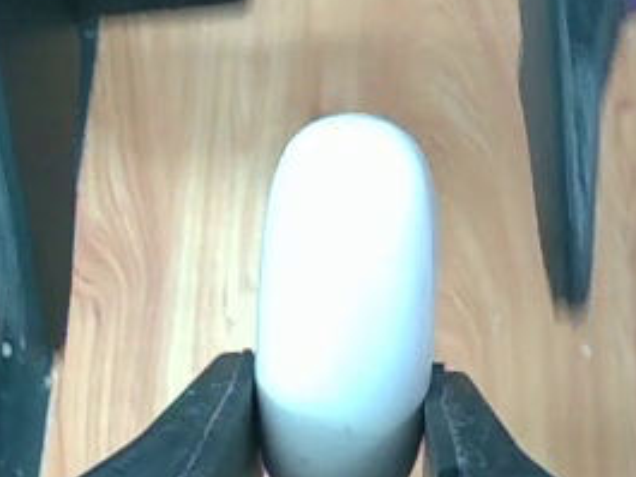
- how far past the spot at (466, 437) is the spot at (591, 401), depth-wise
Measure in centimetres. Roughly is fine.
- 31 centimetres
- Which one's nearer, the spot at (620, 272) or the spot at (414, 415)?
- the spot at (414, 415)
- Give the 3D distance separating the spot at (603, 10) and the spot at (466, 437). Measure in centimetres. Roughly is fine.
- 8 centimetres
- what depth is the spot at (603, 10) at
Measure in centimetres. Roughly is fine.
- 16 centimetres
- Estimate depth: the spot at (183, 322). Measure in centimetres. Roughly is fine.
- 47 centimetres
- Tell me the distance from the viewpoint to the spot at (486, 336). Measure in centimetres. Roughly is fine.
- 44 centimetres
